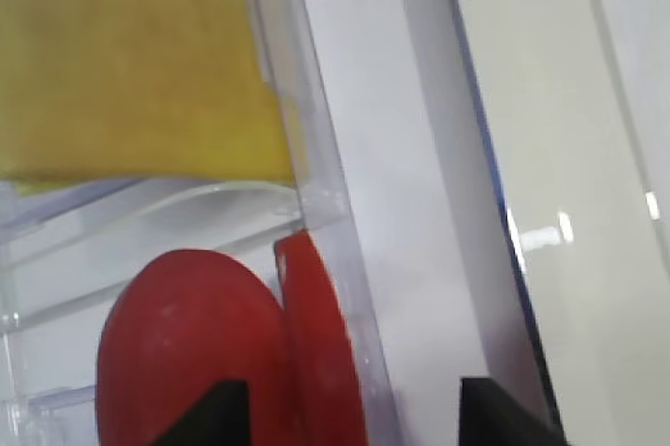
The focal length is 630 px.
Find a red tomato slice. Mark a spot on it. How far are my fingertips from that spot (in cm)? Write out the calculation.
Where the fingertips would meet: at (355, 423), depth: about 12.1 cm
Red tomato slice: at (327, 374), depth: about 13.7 cm
Ahead = object depth - fingertip depth = 13.7 - 12.1 = 1.6 cm
Right of the fingertips: about -0.6 cm
Down from the fingertips: about -0.7 cm
Distance = sqrt(ahead^2 + right^2 + down^2) = sqrt(1.6^2 + (-0.6)^2 + (-0.7)^2) = 1.8 cm
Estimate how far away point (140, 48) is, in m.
0.18
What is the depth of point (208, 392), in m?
0.11
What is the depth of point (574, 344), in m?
0.17
